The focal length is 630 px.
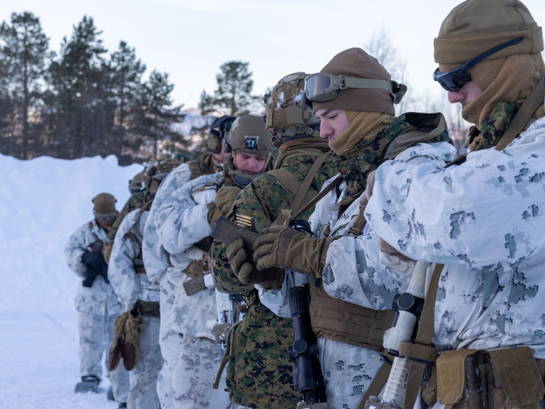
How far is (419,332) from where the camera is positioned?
187 centimetres

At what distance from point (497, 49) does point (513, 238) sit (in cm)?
65

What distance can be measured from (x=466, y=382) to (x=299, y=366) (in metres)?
0.98

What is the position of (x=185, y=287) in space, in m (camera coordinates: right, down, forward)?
(-0.69, 0.65, 5.02)

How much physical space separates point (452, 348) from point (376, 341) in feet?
2.09

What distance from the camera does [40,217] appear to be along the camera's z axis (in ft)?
65.1

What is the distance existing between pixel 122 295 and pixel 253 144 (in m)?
2.82

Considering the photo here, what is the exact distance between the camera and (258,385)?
3188mm

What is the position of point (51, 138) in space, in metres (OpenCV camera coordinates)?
(-12.77, -3.83, 36.66)

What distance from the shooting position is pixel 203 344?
4.79m

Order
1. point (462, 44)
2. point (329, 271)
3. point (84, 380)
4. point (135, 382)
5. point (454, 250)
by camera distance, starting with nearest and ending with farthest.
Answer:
point (454, 250) < point (462, 44) < point (329, 271) < point (135, 382) < point (84, 380)

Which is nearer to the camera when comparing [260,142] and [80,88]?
[260,142]

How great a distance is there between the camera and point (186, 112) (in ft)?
117

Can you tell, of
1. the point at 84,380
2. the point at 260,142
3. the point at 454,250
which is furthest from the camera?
the point at 84,380

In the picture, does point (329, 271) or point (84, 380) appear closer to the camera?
point (329, 271)

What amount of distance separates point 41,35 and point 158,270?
34158 millimetres

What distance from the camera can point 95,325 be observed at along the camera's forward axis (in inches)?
340

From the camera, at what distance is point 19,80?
36.7 meters

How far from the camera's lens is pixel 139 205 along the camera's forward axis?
24.2ft

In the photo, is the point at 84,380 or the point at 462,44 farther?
the point at 84,380

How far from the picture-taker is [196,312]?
492 cm

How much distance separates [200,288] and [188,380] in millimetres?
721

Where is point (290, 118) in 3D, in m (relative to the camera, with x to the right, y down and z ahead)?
(0.10, -0.49, 3.64)
